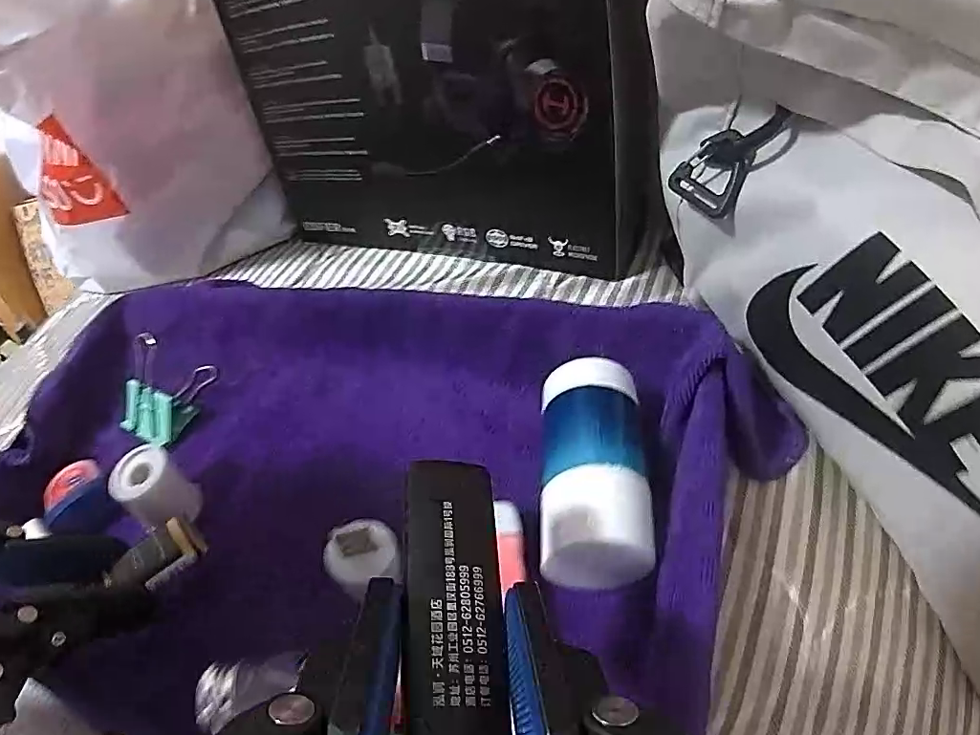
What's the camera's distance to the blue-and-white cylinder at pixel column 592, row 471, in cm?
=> Maybe 17.7 centimetres.
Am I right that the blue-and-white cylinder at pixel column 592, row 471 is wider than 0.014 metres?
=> Yes.
